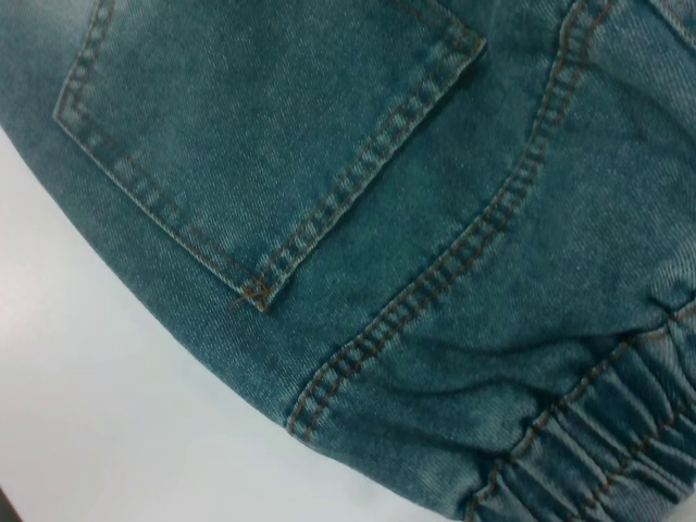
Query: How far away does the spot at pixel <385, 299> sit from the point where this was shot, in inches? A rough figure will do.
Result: 9 in
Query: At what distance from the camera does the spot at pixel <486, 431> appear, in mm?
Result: 211 mm
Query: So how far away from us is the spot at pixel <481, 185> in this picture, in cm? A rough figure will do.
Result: 22 cm
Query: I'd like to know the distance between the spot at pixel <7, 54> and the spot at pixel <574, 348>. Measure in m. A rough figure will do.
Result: 0.25 m
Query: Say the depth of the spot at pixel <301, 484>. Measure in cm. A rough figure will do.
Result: 23 cm
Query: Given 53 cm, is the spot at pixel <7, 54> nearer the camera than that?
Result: yes
